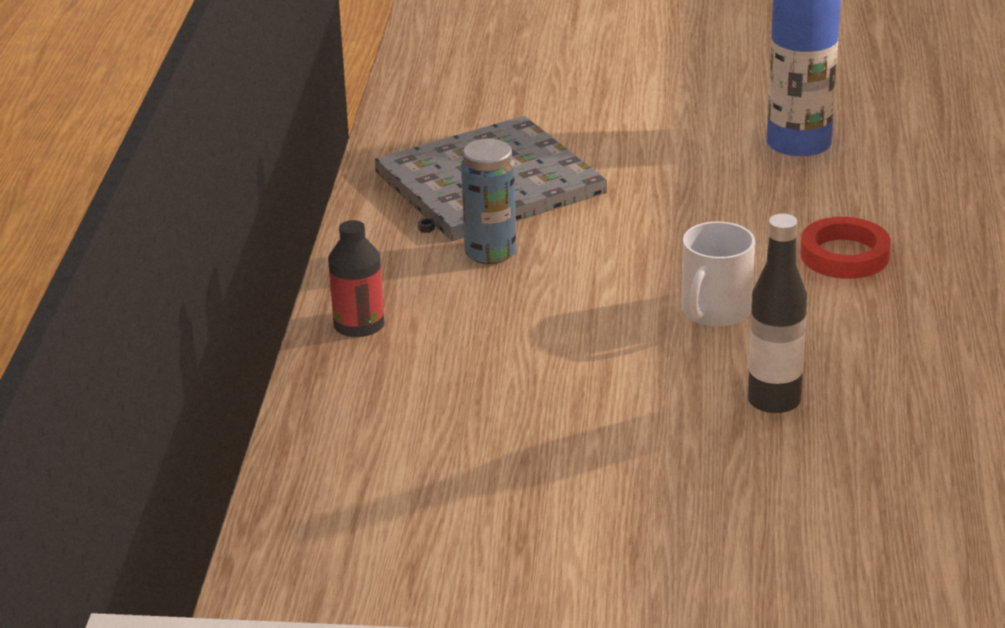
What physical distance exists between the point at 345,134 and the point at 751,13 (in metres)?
0.73

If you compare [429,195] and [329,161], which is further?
[329,161]

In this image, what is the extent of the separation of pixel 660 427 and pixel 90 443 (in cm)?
63.2

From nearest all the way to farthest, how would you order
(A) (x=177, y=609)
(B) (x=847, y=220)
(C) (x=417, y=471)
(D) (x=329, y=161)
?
(C) (x=417, y=471)
(A) (x=177, y=609)
(B) (x=847, y=220)
(D) (x=329, y=161)

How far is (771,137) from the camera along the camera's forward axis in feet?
9.63

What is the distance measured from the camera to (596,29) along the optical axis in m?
3.27

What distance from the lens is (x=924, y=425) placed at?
2.40 metres

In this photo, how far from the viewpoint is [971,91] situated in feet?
10.06

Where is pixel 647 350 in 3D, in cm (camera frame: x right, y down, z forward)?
(16.9, 4.3, 253.6)

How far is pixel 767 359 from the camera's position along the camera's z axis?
2388 mm

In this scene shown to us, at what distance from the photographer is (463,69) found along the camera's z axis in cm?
316.7

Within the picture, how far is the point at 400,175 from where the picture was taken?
9.382ft

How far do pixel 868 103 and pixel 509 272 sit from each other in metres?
0.66

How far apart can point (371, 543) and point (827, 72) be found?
3.291ft

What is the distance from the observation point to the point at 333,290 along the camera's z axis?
255.7 cm

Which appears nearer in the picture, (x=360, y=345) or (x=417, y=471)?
(x=417, y=471)

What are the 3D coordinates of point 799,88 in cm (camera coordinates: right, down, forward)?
(39.2, -29.8, 286.6)
